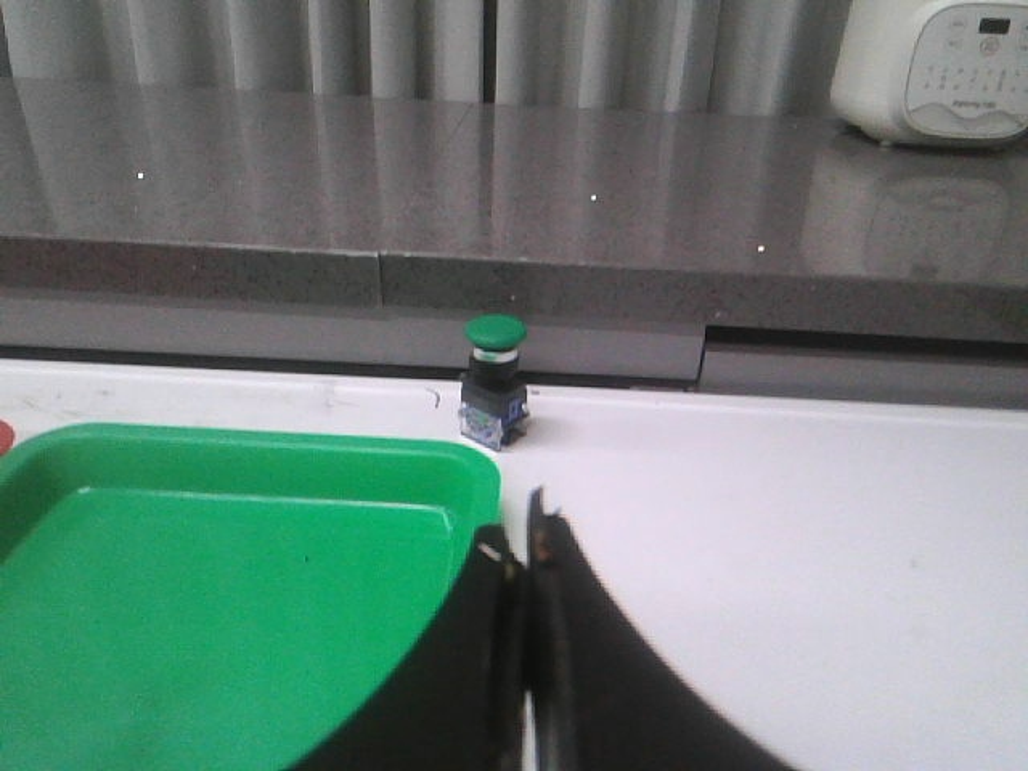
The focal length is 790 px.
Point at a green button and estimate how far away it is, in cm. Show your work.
Location: (493, 330)
Edges: (466, 333), (526, 333)
Size in pixels = 526 - 466 = 60 px
Real size: about 3.6 cm
Distance = focal length * real size / size in pixels = 790 * 3.6 / 60 = 47.4 cm
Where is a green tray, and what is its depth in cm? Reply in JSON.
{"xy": [212, 590], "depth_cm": 37.5}
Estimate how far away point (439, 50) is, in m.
1.08
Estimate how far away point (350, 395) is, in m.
0.55
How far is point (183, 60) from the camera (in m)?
1.08
